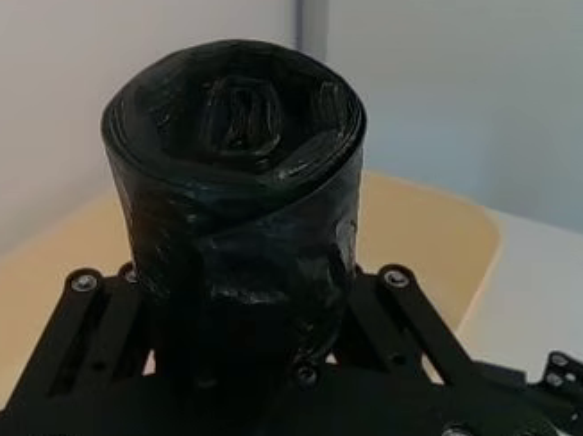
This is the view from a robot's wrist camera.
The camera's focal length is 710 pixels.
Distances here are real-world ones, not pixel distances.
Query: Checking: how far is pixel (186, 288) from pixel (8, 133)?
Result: ~40.1 cm.
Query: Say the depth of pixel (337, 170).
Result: ~12.0 cm.
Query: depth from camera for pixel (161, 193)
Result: ~11.7 cm.
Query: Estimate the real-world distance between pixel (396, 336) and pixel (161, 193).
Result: ~6.3 cm.
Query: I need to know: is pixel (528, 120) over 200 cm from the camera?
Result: No.
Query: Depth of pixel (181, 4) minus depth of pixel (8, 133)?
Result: ~12.2 cm.
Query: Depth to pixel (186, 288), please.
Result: ~13.1 cm.
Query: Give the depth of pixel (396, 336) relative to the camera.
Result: ~15.3 cm.
